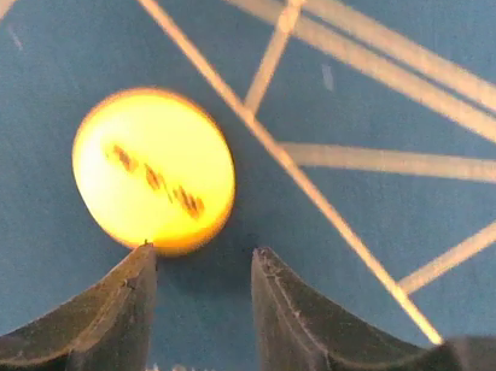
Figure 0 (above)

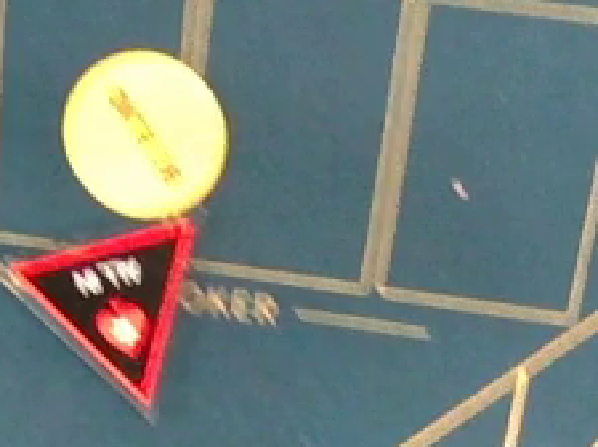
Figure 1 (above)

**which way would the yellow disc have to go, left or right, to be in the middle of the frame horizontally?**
Right

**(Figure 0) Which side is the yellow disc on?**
Left

